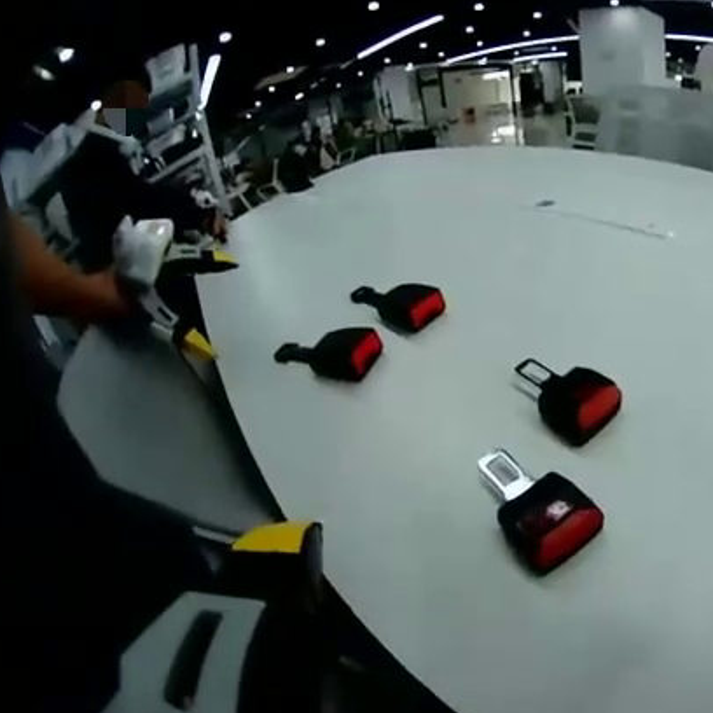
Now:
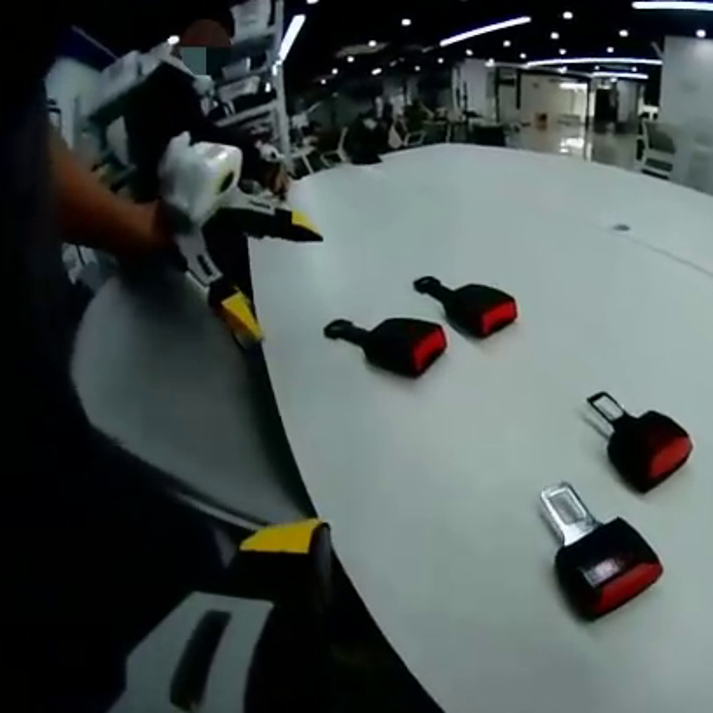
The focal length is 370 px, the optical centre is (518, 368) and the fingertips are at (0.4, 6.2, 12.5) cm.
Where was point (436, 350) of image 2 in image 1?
[373, 352]
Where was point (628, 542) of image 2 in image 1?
[564, 493]
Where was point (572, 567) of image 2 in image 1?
[512, 523]
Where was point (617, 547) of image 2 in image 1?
[555, 500]
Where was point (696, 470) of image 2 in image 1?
[631, 418]
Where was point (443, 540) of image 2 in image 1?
[398, 521]
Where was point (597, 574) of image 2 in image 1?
[537, 526]
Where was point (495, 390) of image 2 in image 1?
[431, 377]
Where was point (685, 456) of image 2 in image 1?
[617, 405]
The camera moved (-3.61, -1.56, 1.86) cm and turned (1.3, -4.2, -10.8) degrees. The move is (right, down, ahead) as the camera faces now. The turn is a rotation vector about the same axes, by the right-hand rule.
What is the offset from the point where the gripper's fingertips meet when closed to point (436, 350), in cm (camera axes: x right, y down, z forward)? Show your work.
Same point in image 1: (373, 352)
Lens distortion: too large to triangulate
Depth by eye ≈ 33.0 cm
Right of the camera ≈ -7.5 cm
Down from the camera ≈ -1.6 cm
From the fingertips = (right, down, depth) − fingertips = (-7.5, -1.6, 33.0) − (0.4, 6.2, 12.5) = (-7.9, -7.8, 20.5) cm
Between the fingers? no
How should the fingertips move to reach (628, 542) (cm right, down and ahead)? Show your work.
Same point in image 1: (564, 493)
Lens distortion: too large to triangulate
Depth by eye ≈ 18.5 cm
Right of the camera ≈ 6.2 cm
Down from the camera ≈ 9.8 cm
From the fingertips = (right, down, depth) − fingertips = (6.2, 9.8, 18.5) − (0.4, 6.2, 12.5) = (5.8, 3.6, 6.0) cm
Between the fingers? no
